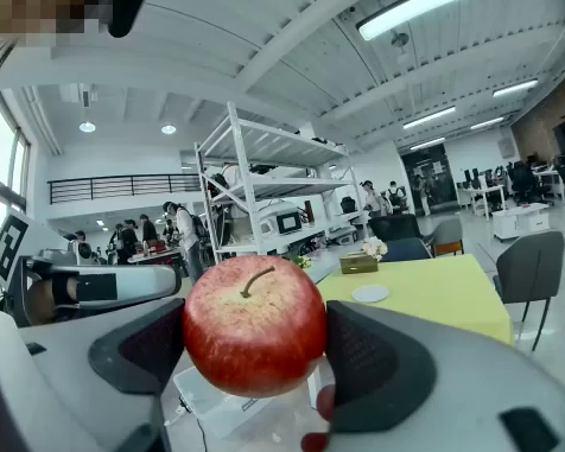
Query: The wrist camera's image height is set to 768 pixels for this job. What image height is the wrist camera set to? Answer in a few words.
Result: 768 pixels
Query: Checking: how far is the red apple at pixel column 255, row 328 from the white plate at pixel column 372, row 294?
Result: 0.82 m
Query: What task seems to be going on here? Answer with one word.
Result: Grasping
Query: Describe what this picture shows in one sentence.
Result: A gripper holds a red apple in a large white room with a yellow-covered table, chairs, metal shelves and people in the background.
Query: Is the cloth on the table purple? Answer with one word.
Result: No
